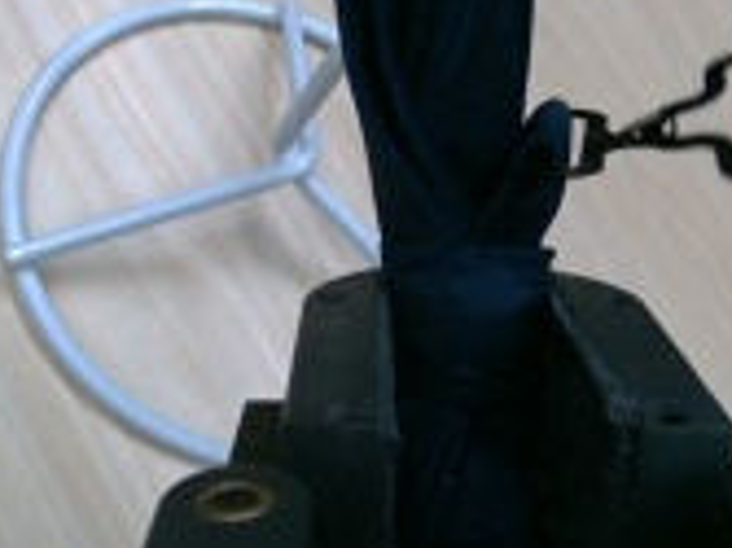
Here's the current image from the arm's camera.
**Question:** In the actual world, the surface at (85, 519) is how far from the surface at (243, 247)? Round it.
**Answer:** approx. 8 centimeters

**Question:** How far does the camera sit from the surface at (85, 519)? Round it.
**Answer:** approx. 21 centimeters

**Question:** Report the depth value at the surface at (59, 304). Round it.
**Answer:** approx. 22 centimeters

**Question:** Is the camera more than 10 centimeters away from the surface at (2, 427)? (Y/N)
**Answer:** Y

